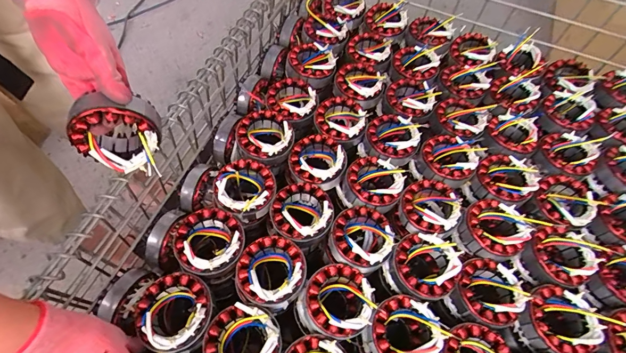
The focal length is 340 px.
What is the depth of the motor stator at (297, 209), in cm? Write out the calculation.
Edge pixels: (269, 213), (334, 213)
Actual size ≈ 9.1 cm
Size in pixels = 334 - 269 = 65 px
Depth = focal length · actual size / size in pixels = 340 · 9.1 / 65 = 47.6 cm
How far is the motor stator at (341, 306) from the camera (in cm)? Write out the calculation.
Edge pixels: (296, 304), (376, 305)
Actual size ≈ 10.2 cm
Size in pixels = √((376 - 296)² + (305 - 304)²) = 80 px
Depth = focal length · actual size / size in pixels = 340 · 10.2 / 80 = 43.3 cm
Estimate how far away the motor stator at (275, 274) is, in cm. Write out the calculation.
Edge pixels: (272, 235), (272, 313)
Actual size ≈ 10.0 cm
Size in pixels = 313 - 235 = 78 px
Depth = focal length · actual size / size in pixels = 340 · 10.0 / 78 = 43.6 cm
